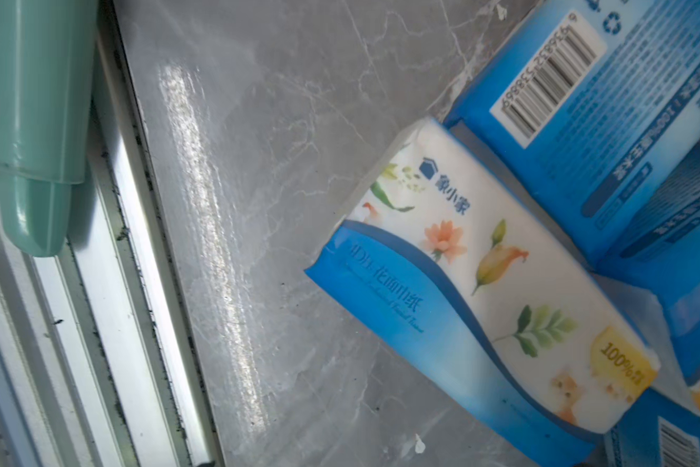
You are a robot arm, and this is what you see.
1. Pushing the light-blue tissue pack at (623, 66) leftward: does that bring it nearer the image centre?
yes
2. Suppose the photo fades out column by column, beginning on the left. Is the barcode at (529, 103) gone before the middle of the picture?
no
